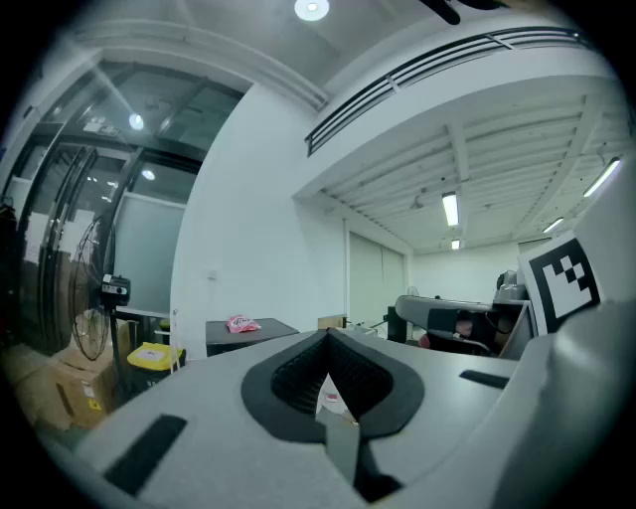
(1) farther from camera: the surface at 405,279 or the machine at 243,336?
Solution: That would be the surface at 405,279.
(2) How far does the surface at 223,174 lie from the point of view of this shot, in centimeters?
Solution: About 139.2 centimeters.
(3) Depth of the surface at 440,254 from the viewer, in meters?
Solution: Approximately 4.648 meters.
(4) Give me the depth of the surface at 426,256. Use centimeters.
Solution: 495.5 centimeters.
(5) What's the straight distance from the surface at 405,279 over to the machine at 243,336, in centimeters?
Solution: Somewhere around 517.1 centimeters.
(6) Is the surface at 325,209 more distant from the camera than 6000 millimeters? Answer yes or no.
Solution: No.
